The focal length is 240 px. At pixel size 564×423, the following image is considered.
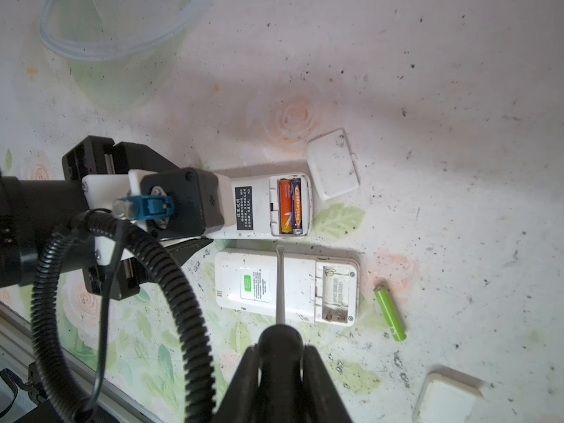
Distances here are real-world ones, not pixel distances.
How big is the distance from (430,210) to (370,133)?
0.244 feet

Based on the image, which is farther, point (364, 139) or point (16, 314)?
point (16, 314)

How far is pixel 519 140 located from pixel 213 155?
0.810ft

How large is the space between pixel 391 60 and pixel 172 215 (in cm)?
19.1

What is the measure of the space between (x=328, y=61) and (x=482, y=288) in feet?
0.68

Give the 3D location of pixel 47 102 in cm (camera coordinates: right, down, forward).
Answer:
(-31.4, -13.6, 32.4)

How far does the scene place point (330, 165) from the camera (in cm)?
20.2

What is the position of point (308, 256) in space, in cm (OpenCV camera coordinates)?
(2.3, 3.8, 20.7)

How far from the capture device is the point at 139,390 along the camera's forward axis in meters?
0.31

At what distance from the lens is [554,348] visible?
0.543ft

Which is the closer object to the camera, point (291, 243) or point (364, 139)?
point (364, 139)

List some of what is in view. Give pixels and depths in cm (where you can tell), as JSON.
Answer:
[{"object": "wider white remote", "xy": [289, 286]}, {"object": "dark blue-black battery", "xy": [296, 207], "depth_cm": 20.5}, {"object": "light green battery", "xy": [390, 314], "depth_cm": 19.2}, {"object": "white battery cover", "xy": [333, 165], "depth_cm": 20.1}, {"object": "clear plastic cup", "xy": [113, 48]}]

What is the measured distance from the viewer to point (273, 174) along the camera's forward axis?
21.1cm

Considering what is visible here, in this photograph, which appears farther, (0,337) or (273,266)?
(0,337)

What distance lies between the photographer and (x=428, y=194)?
0.609 ft

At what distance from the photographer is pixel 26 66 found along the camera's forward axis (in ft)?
1.09

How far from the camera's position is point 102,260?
0.512 feet

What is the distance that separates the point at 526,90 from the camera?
0.16 m
